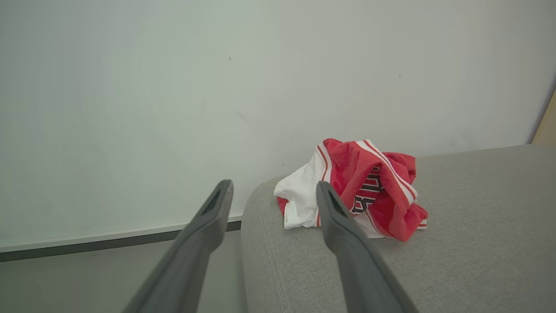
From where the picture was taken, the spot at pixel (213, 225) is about 0.082 m away.
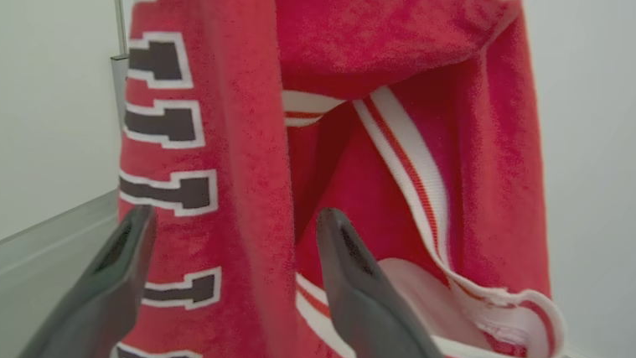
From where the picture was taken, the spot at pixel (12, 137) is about 0.609 m away.
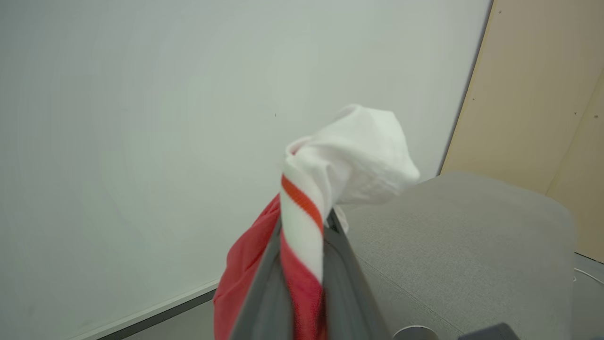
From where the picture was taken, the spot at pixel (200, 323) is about 0.699 m away.
